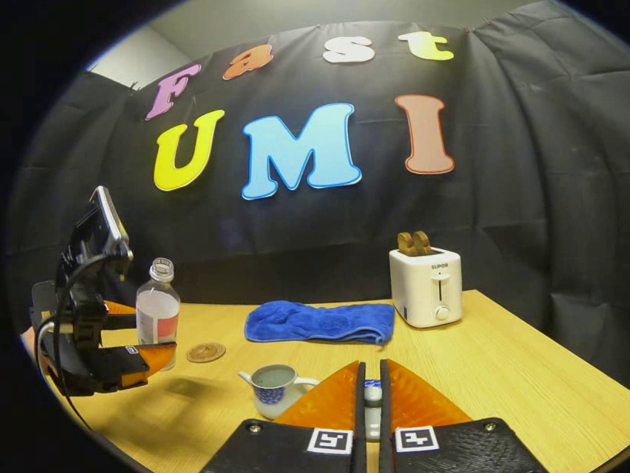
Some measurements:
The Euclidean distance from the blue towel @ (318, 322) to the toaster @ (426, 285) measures 25.1 cm.
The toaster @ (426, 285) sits 42.6 cm from the camera.
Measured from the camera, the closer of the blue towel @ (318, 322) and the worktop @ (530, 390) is the worktop.
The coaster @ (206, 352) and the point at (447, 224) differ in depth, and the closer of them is the coaster @ (206, 352).
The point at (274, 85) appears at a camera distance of 72.8 cm.
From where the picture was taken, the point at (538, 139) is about 41.6 cm away.
